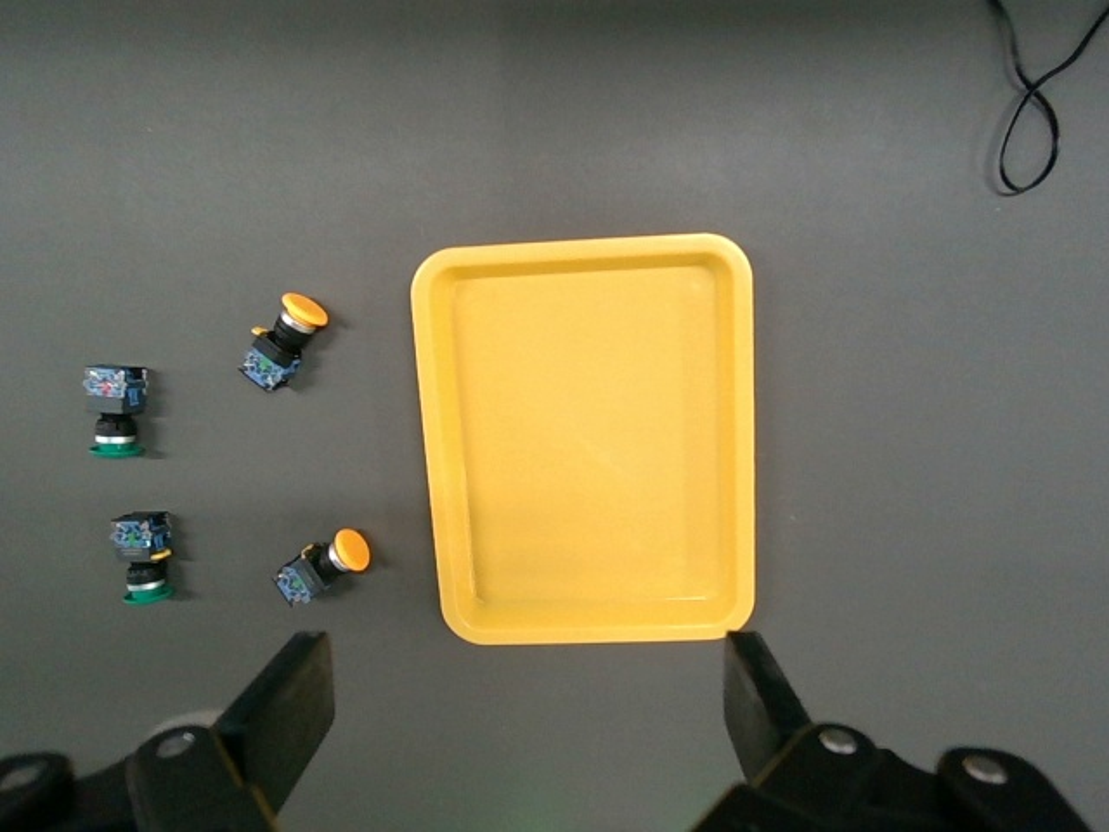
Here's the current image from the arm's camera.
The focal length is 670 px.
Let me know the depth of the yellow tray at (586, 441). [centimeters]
approx. 56.9 centimeters

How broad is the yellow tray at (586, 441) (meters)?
approx. 0.267 meters

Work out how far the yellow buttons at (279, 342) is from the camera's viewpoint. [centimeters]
approx. 54.7 centimeters

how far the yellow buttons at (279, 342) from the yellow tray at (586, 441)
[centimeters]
approx. 26.6 centimeters

